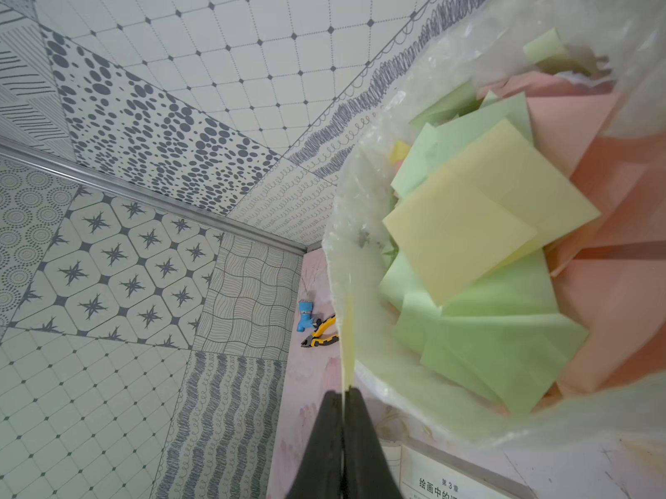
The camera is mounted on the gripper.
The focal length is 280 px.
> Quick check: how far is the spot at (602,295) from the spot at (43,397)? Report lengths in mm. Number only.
865
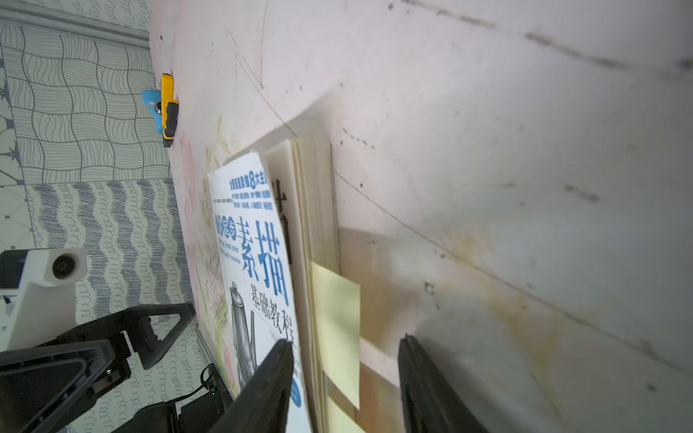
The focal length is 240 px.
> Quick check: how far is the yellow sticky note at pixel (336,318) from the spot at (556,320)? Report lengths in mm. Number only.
74
